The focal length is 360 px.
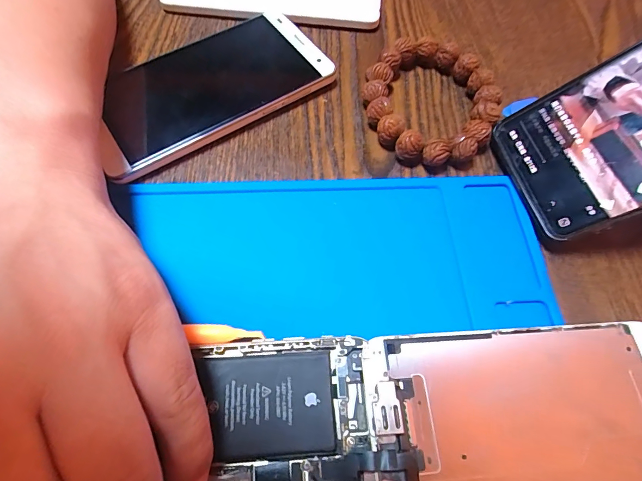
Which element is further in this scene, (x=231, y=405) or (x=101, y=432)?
(x=231, y=405)

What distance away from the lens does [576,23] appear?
25.4cm

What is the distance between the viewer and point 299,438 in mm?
135

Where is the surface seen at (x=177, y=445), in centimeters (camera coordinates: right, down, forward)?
(-4.5, 6.4, 11.2)

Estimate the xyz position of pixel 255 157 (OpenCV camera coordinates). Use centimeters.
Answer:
(-3.6, -4.6, 19.9)

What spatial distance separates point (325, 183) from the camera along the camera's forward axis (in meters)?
0.19

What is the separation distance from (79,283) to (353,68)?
0.20 meters

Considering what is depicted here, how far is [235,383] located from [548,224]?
0.533 feet

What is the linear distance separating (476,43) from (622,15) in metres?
0.12

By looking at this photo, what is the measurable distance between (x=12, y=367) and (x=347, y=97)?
0.662ft

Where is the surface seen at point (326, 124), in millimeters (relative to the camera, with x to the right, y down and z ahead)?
(3, -68, 211)

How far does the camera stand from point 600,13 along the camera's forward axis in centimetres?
25.8

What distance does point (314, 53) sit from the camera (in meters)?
0.22

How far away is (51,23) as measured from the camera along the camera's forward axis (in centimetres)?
15.9

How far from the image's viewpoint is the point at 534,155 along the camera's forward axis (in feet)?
0.61

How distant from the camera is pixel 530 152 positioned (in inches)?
7.34

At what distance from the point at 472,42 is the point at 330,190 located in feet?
0.51

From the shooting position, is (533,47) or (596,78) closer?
(596,78)

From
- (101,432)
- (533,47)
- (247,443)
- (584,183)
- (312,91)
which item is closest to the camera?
(101,432)

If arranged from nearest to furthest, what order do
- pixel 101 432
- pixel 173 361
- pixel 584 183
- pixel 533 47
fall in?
pixel 101 432 < pixel 173 361 < pixel 584 183 < pixel 533 47

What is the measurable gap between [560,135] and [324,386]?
16.7cm

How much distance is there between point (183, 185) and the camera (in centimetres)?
18.5

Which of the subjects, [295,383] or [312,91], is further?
[312,91]
